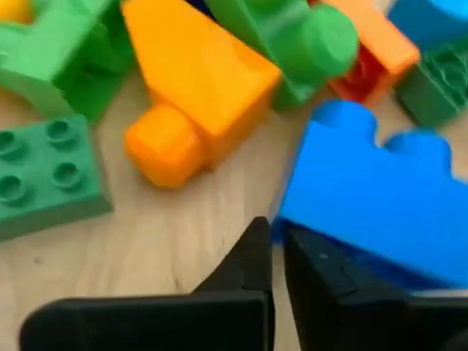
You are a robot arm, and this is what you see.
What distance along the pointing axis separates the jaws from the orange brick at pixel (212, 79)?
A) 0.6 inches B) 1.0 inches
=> A
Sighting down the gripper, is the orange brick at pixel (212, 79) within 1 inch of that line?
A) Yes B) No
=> B
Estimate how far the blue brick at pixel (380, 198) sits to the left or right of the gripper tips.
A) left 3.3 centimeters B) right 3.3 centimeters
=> B
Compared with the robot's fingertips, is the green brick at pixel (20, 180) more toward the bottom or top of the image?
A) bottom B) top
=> B
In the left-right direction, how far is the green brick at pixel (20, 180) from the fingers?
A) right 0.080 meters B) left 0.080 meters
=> B
